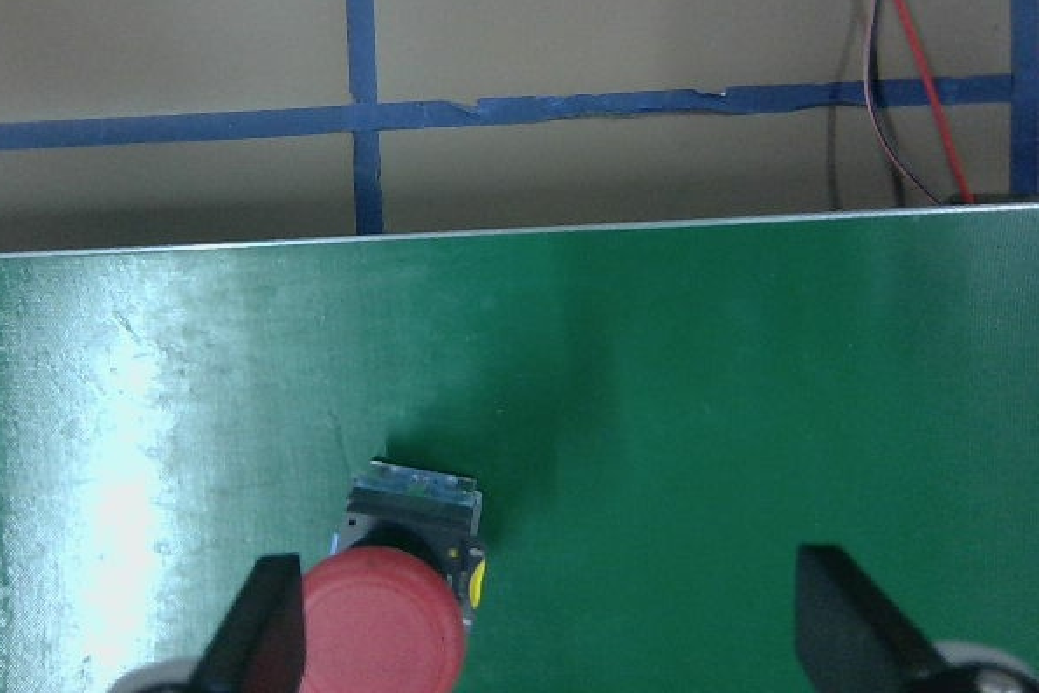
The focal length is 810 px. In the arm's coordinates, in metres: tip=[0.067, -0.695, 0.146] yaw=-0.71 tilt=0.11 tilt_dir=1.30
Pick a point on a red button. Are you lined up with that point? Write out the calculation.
Red button: pixel (385, 631)
Going straight down, the gripper lands at: (538, 469)
Error right in the image ~ -0.038 m
Error up in the image ~ -0.028 m
Image right, in the arm's axes = (cos(yaw), sin(yaw)) = (cos(-0.71), sin(-0.71)) = (0.758, -0.652)
Image up, in the arm's axes = (-sin(yaw), cos(yaw)) = (0.652, 0.758)
Move = error right * image right + error up * image up = -0.038 * (0.758, -0.652) + (-0.028) * (0.652, 0.758) = (-0.047, 0.004) m
Goal = tip + move = (0.067, -0.695) + (-0.047, 0.004) = (0.020, -0.691) m
Distance to move = sqrt((-0.047)**2 + 0.004**2) = 0.047 m
Lined up (within 0.02 m)? 0.047 >= 0.02, so no
